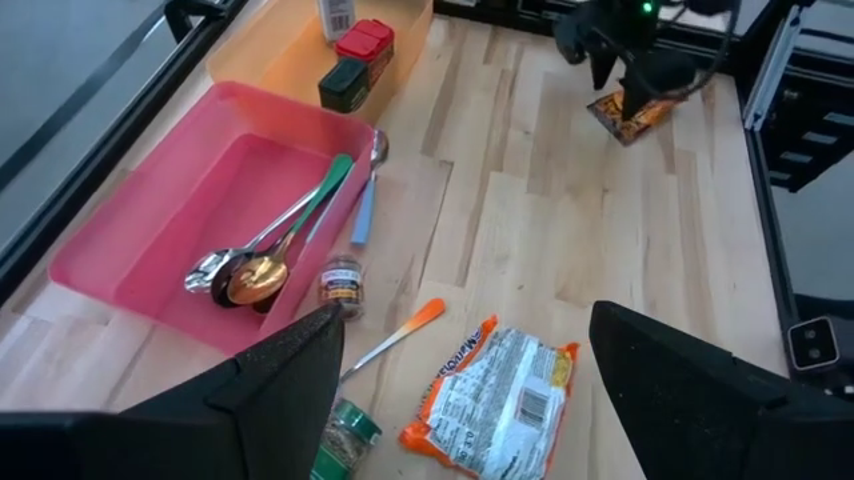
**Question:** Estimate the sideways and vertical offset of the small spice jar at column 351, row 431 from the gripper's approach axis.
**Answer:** The gripper should go 2.7 in to the left and 7.3 in down.

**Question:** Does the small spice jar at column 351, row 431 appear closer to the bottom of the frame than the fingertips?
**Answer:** Yes.

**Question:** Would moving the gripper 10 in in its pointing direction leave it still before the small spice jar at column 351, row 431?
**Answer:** No

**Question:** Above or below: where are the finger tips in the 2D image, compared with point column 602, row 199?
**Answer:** In the 2D image, the finger tips are below point column 602, row 199.

